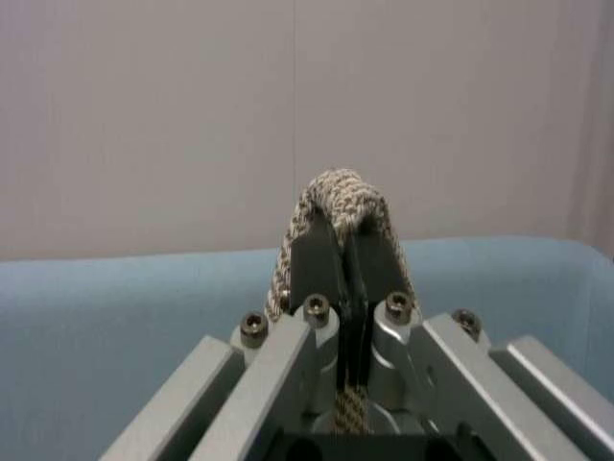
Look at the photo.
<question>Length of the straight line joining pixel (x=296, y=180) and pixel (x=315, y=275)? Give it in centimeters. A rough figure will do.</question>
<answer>About 56cm.</answer>
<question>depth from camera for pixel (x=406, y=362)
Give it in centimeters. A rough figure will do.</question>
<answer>About 9cm.</answer>
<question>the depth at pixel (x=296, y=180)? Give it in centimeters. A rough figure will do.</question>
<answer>About 66cm.</answer>
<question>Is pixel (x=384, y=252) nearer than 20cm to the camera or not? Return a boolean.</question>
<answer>True</answer>
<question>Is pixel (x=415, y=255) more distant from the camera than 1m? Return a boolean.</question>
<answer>False</answer>
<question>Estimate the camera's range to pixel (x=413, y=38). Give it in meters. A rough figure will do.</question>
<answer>About 0.65m.</answer>
